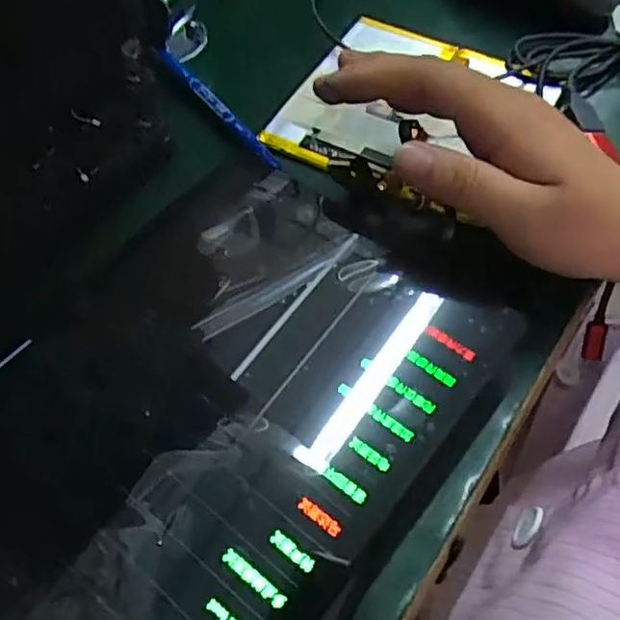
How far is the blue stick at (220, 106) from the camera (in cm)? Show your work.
Edge pixels: (158, 50), (278, 167)
Real size: about 9.2 cm
Apparent size = sqrt((278 - 158)^2 + (167 - 50)^2) = 168 px
Focal length: about 630 px
Distance from the camera = focal length * real size / apparent size = 630 * 9.2 / 168 = 34.5 cm
